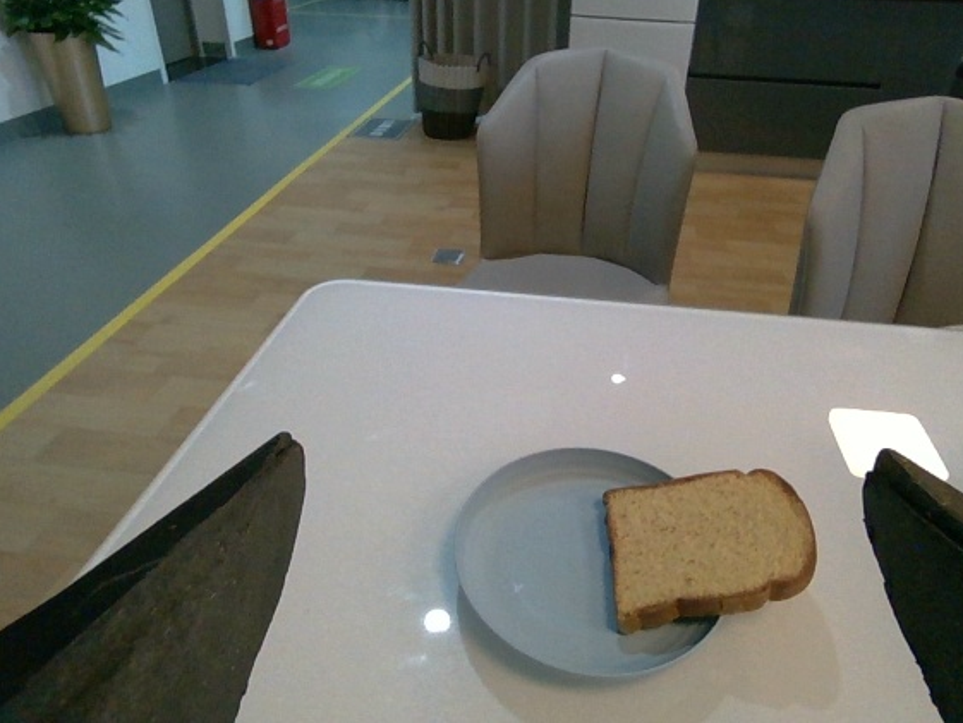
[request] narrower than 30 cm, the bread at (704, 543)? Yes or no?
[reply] yes
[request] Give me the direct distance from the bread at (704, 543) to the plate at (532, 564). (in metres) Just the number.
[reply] 0.125
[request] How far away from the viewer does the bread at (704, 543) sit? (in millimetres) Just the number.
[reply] 477
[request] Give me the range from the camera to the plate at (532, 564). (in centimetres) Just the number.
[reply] 50.4
